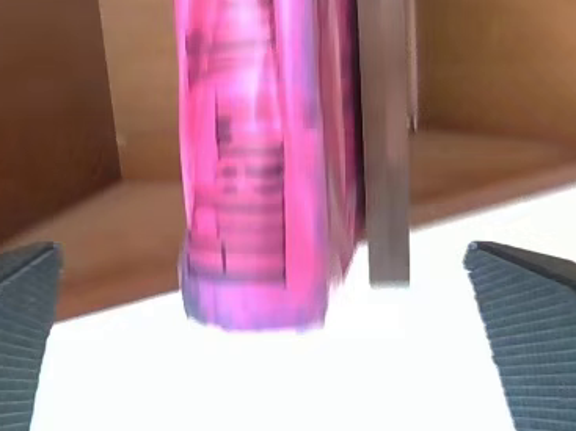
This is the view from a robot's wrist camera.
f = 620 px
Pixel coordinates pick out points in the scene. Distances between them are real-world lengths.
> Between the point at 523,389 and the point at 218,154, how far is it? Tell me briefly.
roughly 59 mm
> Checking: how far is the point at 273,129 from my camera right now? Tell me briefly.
The depth is 101 mm.
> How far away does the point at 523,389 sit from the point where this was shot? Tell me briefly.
The depth is 96 mm.
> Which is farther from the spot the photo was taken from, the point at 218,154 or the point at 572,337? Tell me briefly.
The point at 218,154 is deeper.
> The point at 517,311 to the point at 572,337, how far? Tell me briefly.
The distance is about 14 mm.
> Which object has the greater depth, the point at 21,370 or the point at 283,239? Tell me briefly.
That's the point at 283,239.
